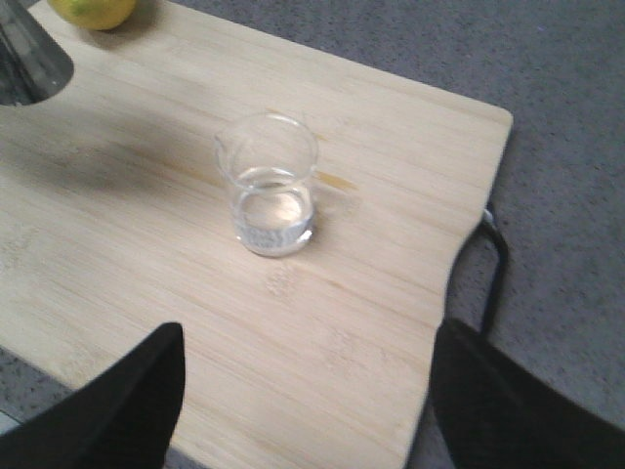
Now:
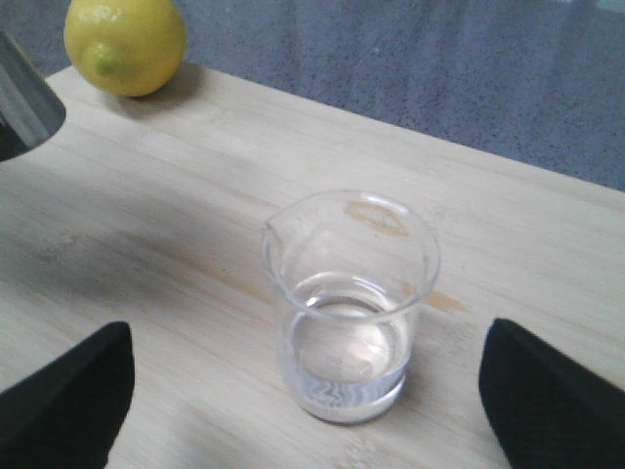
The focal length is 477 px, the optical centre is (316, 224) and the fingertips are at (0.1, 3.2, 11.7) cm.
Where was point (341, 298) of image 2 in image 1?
[269, 183]
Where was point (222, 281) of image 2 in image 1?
[190, 176]
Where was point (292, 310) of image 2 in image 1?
[238, 191]
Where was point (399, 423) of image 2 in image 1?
[308, 255]
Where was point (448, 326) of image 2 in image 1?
[343, 199]
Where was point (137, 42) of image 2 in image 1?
out of view
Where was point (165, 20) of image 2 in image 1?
out of view
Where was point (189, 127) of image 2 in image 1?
[152, 55]
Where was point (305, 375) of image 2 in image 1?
[249, 229]
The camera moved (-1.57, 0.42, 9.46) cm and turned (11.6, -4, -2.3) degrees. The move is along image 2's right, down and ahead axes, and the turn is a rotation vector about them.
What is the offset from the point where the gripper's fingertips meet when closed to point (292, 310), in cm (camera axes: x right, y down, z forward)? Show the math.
Same point in image 1: (238, 191)
Lens distortion: small, but the point shifts too little to triangulate reliably
Depth by eye ≈ 15.6 cm
Right of the camera = (x - centre x) · depth / focal length = (292 - 316) · 15.6 / 477 = -0.8 cm
Down from the camera = (y - centre y) · depth / focal length = (310 - 224) · 15.6 / 477 = 2.8 cm
Offset = (right, down, depth) - fingertips = (-0.8, 2.8, 15.6) - (0.1, 3.2, 11.7) = (-0.9, -0.4, 3.9) cm
If I closed now, would that point be between the fingertips? no
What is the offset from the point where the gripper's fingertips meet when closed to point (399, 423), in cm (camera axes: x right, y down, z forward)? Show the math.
Same point in image 1: (308, 255)
Lens distortion: small
With the camera's turn undone = (308, 255) rotated by (-11.6, 4, 2.3) degrees = (338, 355)
Parallax in y = 355 - 423 = -68 px
Pixels from centre = 355 - 224 = 131 px
Depth = (focal length · move down - pixels from centre · move ahead) / parallax = (477 · 0.42 - 131 · 9.46) / (-68) = (200.34 - 1239.26) / (-68) = -1038.92 / (-68) = 15.3 cm
Right of the camera = (x - centre x) · depth / focal length = (399 - 316) · 15.3 / 477 = 2.7 cm
Down from the camera = (y - centre y) · depth / focal length = (423 - 224) · 15.3 / 477 = 6.4 cm
Offset = (right, down, depth) - fingertips = (2.7, 6.4, 15.3) - (0.1, 3.2, 11.7) = (2.6, 3.2, 3.6) cm
If I closed now, would that point be between the fingertips? no
